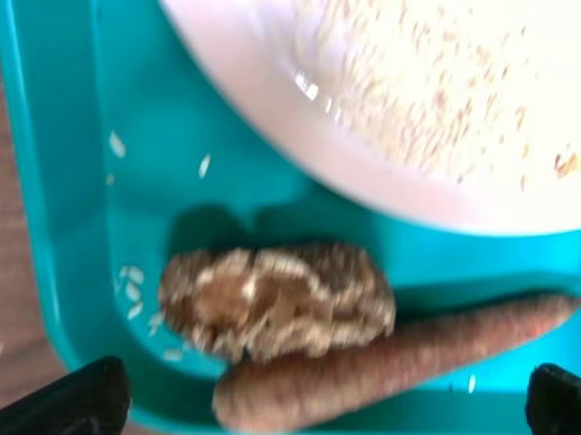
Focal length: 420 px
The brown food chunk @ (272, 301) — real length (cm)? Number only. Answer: 6.8
